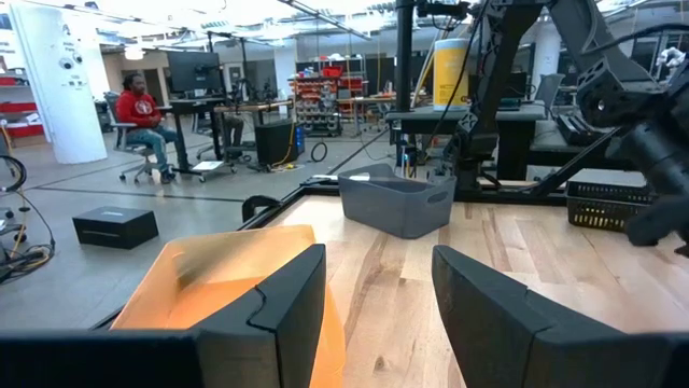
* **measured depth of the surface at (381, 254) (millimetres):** 549
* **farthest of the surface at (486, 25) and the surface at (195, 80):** surface at (195, 80)
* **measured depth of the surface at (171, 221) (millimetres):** 2644
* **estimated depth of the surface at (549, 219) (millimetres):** 653
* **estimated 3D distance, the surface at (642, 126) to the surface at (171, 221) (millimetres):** 2823
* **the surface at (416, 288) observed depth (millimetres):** 459
